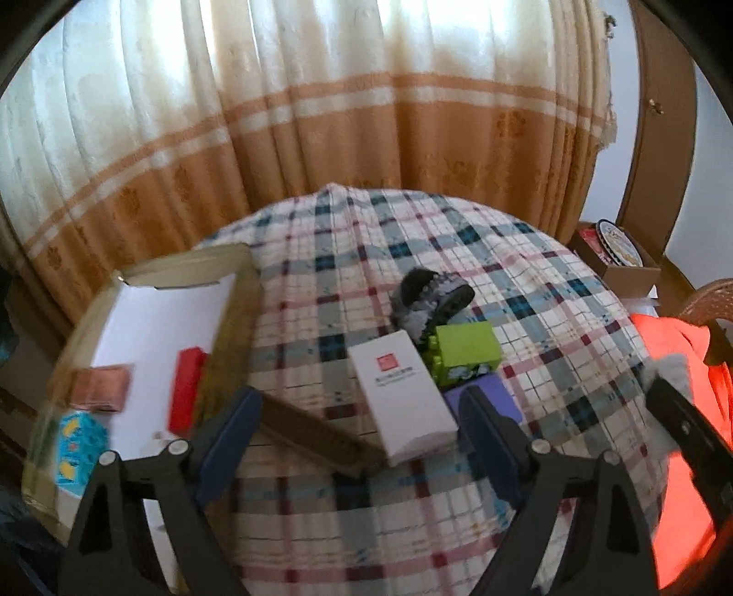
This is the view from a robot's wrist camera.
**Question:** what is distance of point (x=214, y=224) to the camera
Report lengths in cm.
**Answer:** 57.6 cm or so.

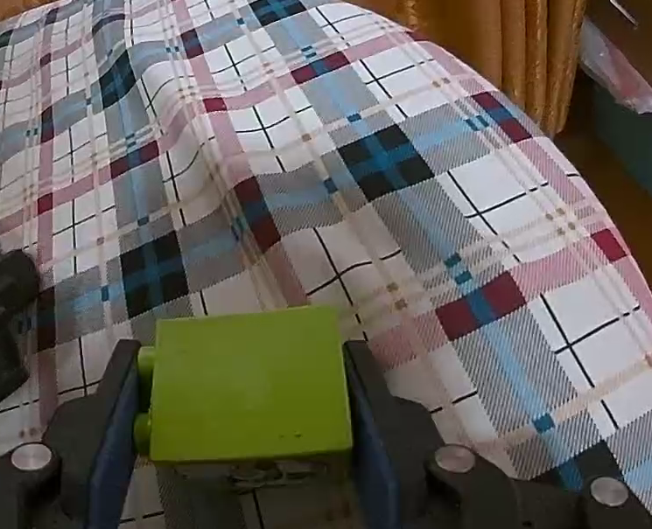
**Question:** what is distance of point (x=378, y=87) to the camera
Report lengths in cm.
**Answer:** 17.4 cm or so.

